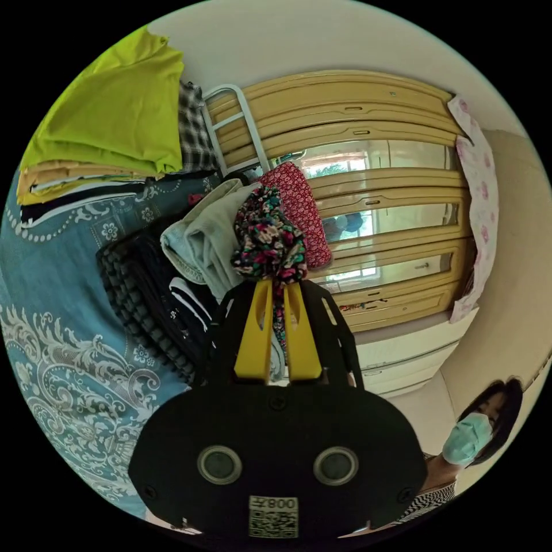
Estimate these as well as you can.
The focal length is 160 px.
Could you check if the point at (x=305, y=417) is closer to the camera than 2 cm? No
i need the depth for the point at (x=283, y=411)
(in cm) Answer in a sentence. Measured from the camera, the point at (x=283, y=411) is 4.3 cm away.
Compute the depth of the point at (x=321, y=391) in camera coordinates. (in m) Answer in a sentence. Measured from the camera, the point at (x=321, y=391) is 0.049 m away.
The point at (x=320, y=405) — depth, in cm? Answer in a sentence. The point at (x=320, y=405) lies at roughly 4.5 cm from the camera.
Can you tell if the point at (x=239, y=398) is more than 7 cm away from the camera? No
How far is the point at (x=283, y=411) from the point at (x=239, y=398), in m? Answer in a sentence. The straight-line distance between the point at (x=283, y=411) and the point at (x=239, y=398) is 0.016 m.
